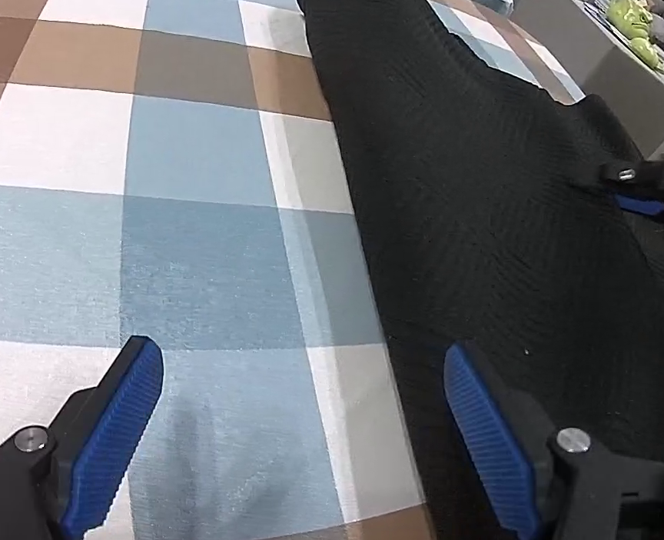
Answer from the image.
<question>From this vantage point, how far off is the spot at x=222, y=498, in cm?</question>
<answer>Looks like 13 centimetres.</answer>
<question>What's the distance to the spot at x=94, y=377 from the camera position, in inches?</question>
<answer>Its depth is about 5 inches.</answer>
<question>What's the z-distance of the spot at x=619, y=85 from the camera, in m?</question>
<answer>Roughly 0.75 metres.</answer>
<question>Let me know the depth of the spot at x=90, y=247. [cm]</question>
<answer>Around 16 centimetres.</answer>
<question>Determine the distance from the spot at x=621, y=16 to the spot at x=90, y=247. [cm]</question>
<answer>Around 122 centimetres.</answer>
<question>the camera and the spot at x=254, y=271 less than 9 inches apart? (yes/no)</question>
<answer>Yes.</answer>
